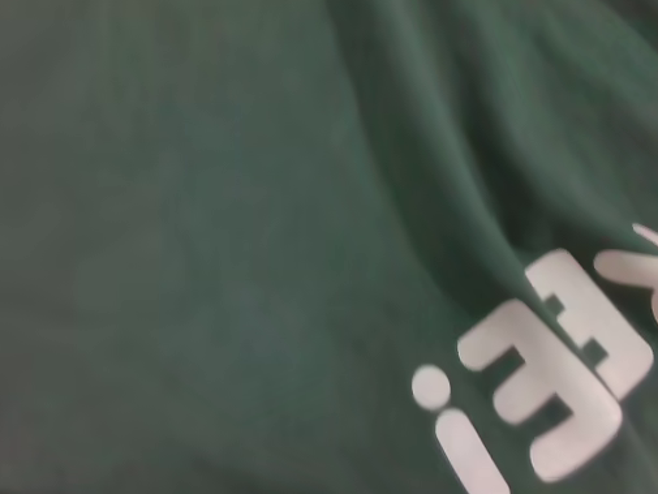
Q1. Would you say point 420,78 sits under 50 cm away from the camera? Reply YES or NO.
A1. YES

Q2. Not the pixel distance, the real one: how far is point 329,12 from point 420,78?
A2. ~4.5 cm

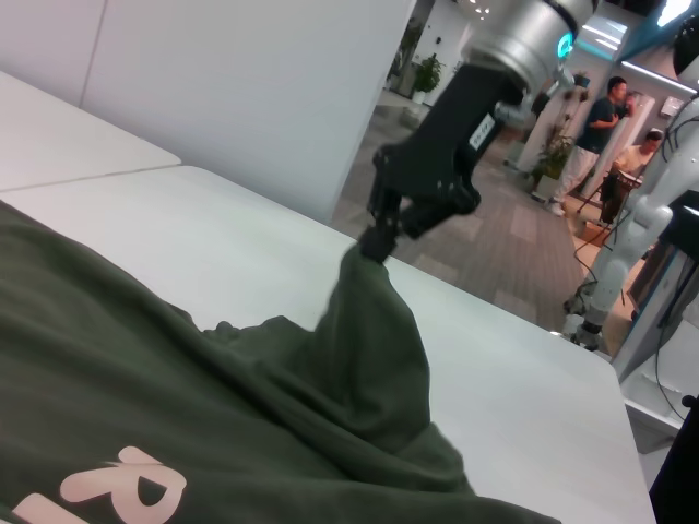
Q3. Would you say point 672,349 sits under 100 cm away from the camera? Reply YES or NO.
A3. NO

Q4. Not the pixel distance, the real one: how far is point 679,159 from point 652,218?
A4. ~17.9 cm

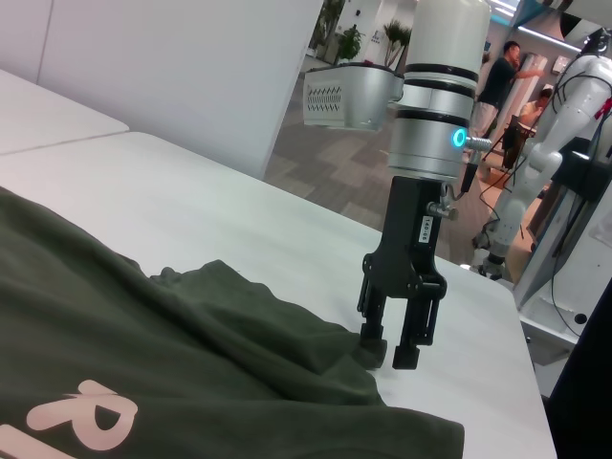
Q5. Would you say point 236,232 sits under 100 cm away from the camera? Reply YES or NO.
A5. YES

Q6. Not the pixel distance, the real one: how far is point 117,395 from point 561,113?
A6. ~191.6 cm

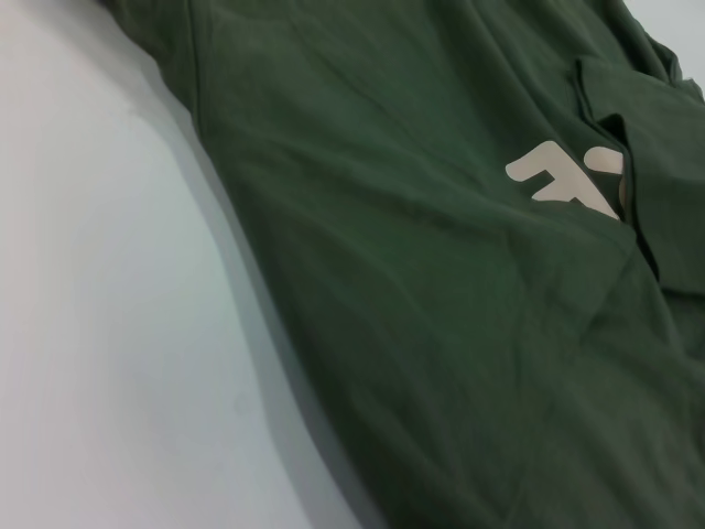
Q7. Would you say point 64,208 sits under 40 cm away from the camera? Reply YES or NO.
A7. YES

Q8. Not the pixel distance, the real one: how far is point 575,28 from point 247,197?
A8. ~32.2 cm

